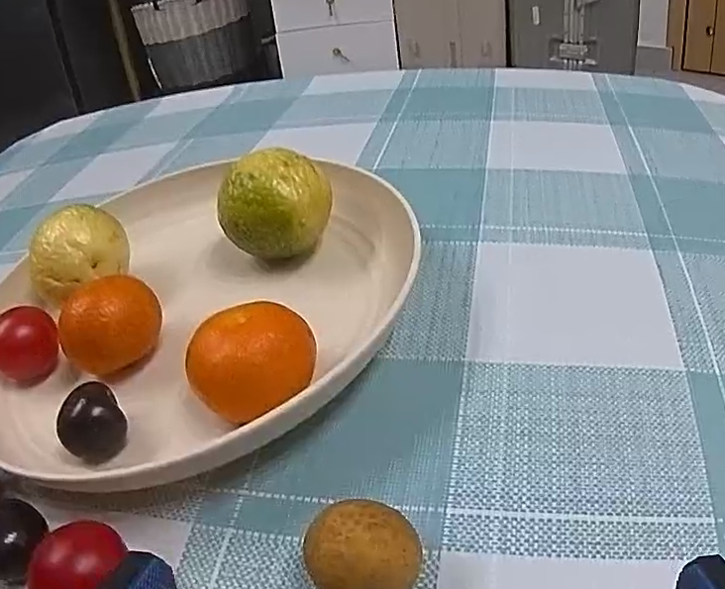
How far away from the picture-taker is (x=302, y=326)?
189 mm

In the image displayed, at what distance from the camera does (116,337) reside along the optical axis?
0.205m

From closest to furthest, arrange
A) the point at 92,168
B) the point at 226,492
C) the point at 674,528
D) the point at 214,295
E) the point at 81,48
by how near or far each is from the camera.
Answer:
the point at 674,528, the point at 226,492, the point at 214,295, the point at 92,168, the point at 81,48

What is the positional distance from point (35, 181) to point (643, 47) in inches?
103.96

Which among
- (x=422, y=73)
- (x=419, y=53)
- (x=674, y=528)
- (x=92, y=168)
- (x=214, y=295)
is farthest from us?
(x=419, y=53)

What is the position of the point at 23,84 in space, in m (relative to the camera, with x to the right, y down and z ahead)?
(-1.504, -0.981, 2.284)

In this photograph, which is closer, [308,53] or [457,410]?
[457,410]

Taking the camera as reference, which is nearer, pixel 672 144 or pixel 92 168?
pixel 672 144

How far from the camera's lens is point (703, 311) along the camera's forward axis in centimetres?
21.1

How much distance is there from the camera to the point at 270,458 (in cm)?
18.4

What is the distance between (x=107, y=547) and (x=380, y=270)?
148 millimetres

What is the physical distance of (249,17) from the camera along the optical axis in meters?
2.056

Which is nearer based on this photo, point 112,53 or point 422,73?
point 422,73

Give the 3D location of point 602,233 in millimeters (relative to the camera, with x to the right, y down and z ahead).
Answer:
(109, -31, 263)

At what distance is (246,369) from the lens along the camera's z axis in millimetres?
176

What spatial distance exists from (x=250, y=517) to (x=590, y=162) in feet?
0.872

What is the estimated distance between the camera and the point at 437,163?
0.340m

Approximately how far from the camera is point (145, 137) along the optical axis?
0.471 meters

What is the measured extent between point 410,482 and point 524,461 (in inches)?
1.35

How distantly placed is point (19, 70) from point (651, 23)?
2742 millimetres

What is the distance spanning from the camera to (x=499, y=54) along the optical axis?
1842 mm

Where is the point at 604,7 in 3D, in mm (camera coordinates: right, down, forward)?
(711, -922, 1633)

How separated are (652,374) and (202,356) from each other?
0.484 feet
